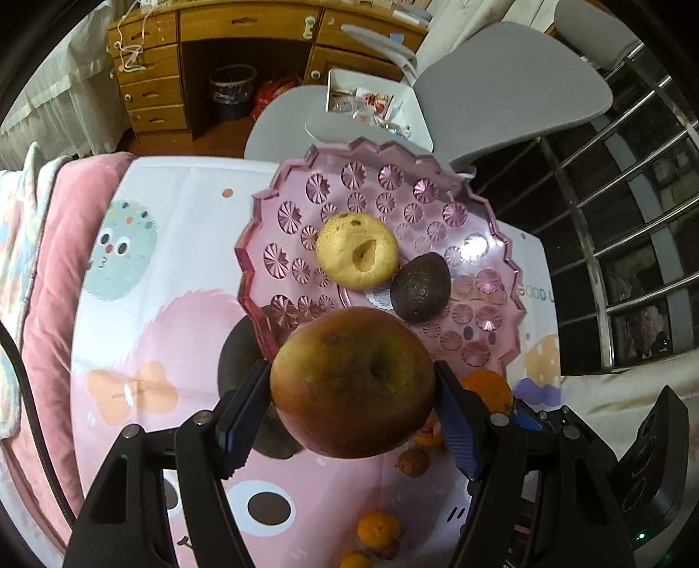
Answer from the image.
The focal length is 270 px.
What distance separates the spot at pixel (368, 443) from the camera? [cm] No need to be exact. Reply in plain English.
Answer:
The depth is 9 cm.
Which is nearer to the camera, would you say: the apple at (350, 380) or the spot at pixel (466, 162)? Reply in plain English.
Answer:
The apple at (350, 380) is closer to the camera.
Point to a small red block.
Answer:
No small red block in view, so I can't say.
